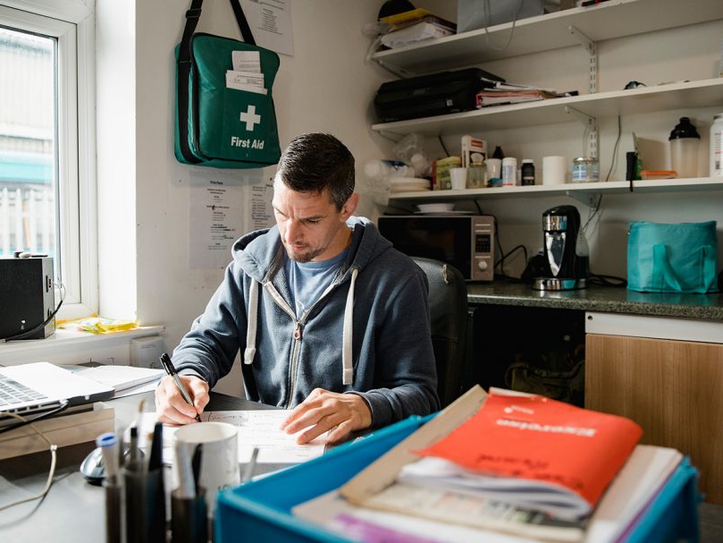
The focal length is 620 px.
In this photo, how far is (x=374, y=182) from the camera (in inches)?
113

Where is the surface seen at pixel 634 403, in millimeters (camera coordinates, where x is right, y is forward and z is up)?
(872, 1984, -420)

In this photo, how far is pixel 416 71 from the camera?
313 centimetres

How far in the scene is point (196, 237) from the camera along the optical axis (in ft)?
7.05

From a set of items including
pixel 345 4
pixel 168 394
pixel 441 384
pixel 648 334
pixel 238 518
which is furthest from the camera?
pixel 345 4

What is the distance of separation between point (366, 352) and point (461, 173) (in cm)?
154

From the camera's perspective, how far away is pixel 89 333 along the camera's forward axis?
1848 millimetres

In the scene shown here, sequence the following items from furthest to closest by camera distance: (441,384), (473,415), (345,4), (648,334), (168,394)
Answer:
(345,4), (648,334), (441,384), (168,394), (473,415)

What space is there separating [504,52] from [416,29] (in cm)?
42

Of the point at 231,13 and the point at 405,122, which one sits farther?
the point at 405,122

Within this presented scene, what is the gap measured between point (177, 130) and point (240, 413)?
1.19 metres

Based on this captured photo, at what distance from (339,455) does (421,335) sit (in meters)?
0.79

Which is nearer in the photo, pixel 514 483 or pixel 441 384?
pixel 514 483

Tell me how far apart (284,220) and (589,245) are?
1.74 m

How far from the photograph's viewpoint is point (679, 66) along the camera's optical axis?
2.48 metres

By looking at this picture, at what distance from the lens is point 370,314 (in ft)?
4.66

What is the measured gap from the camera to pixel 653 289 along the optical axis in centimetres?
226

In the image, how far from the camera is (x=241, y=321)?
158cm

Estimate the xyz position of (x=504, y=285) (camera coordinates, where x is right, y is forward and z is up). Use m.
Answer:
(0.59, 2.57, -0.06)

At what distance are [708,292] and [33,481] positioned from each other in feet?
7.18

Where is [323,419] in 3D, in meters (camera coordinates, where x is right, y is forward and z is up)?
(-0.06, 1.02, -0.24)

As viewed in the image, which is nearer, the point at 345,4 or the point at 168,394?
the point at 168,394

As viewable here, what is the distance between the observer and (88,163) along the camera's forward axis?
209 cm
